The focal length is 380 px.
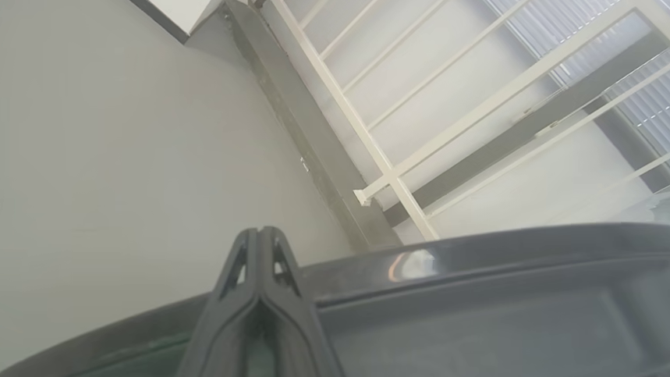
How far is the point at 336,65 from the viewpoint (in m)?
1.236

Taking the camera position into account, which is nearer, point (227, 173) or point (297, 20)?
point (227, 173)

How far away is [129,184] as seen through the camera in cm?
74.9

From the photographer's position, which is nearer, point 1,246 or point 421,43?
point 1,246

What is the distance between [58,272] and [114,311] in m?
0.111

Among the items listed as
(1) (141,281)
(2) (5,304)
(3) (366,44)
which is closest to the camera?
(2) (5,304)

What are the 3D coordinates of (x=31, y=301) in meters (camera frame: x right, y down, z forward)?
(-0.454, 0.174, 0.513)

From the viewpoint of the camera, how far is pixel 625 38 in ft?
3.052

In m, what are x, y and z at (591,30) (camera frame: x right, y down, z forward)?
(0.584, -0.362, 0.937)

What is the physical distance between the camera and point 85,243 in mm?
620

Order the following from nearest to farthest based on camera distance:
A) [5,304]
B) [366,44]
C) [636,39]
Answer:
[5,304]
[636,39]
[366,44]

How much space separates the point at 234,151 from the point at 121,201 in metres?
0.411

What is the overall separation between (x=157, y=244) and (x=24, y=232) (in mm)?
234

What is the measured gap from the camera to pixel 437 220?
3.899 ft

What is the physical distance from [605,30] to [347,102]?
2.126 feet

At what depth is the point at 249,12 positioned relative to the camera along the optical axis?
1388 millimetres

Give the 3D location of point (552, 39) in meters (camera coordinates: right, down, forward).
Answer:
(0.529, -0.366, 0.995)

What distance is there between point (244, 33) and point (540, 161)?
3.314 ft

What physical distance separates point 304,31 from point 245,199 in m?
0.637

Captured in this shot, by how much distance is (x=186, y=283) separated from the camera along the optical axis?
28.61 inches

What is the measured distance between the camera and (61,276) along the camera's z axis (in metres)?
0.562

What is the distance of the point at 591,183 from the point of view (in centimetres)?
101.9
